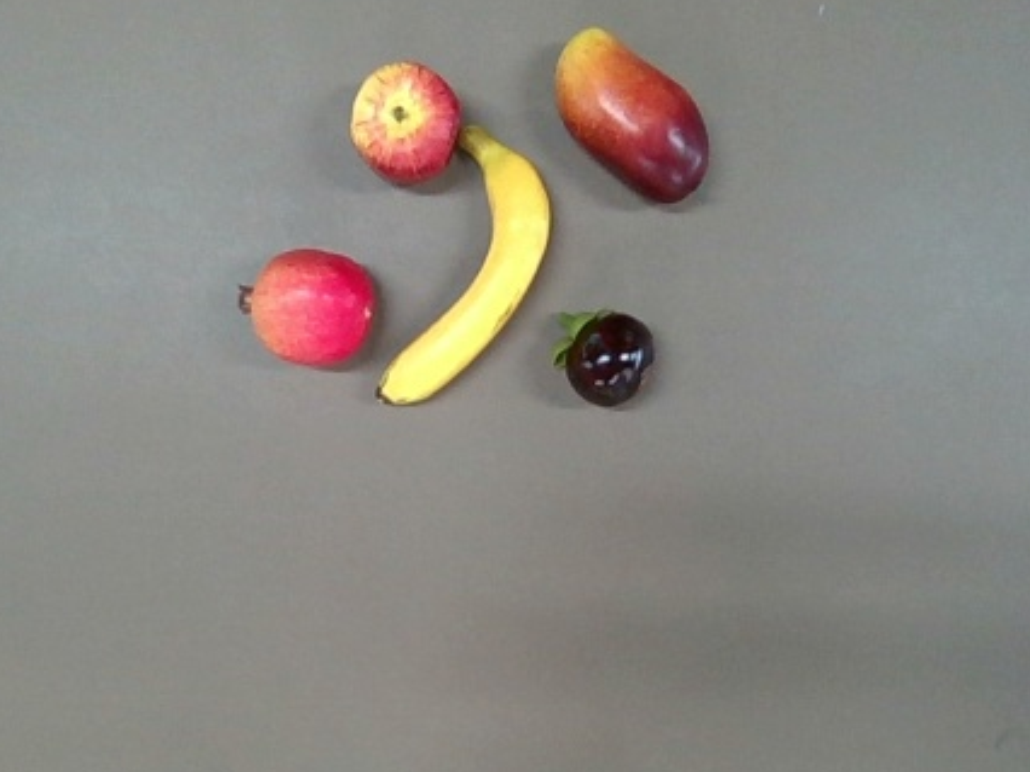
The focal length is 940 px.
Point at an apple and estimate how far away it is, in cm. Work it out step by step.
Position in the image: (404, 107)
Edge pixels: (406, 61), (406, 182)
Span in the image = 182 − 61 = 121 px
Real span ≈ 7.1 cm
Distance from the camera = focal length × real span / span in the image = 940 × 7.1 / 121 = 55.2 cm
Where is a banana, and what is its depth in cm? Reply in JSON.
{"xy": [441, 354], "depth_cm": 61.6}
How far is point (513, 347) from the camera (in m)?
0.652
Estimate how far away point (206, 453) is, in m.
0.670
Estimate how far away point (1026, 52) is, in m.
0.610
